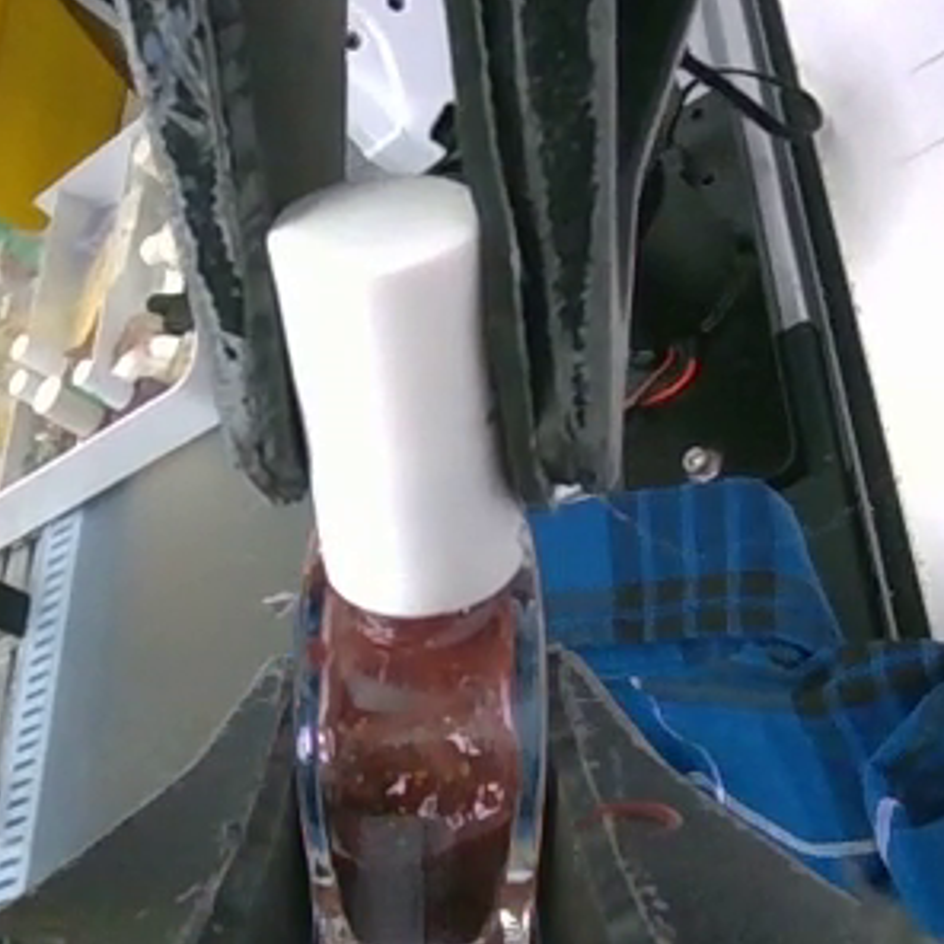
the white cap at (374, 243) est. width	1.3 cm
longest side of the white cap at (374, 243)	3.3 cm
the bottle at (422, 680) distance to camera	10.8 cm
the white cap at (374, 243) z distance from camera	9.1 cm
